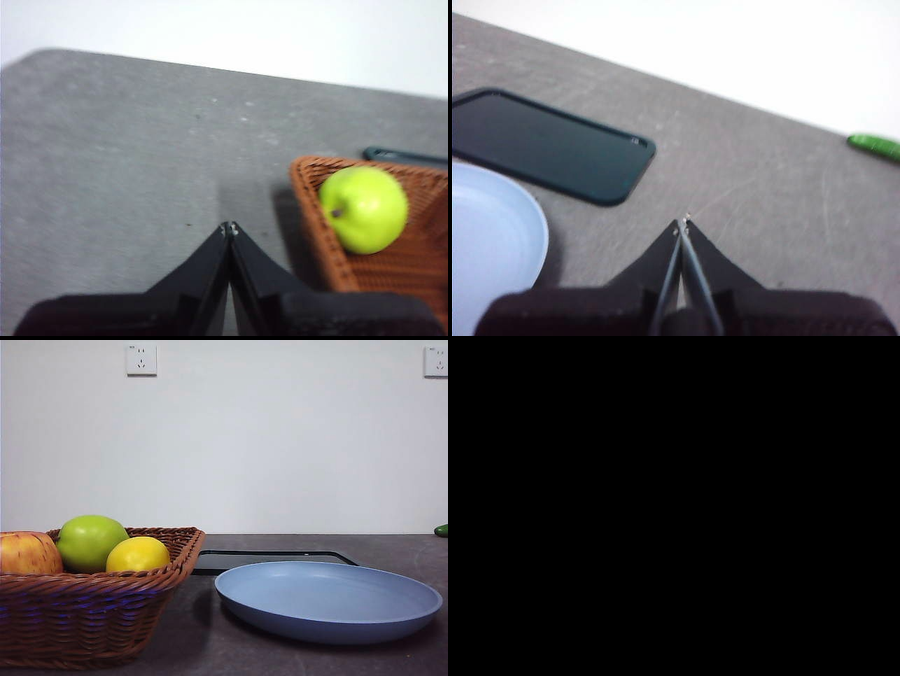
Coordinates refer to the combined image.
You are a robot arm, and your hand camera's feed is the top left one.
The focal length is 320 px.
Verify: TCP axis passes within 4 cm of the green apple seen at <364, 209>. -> No.
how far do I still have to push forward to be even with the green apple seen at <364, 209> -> 113 mm.
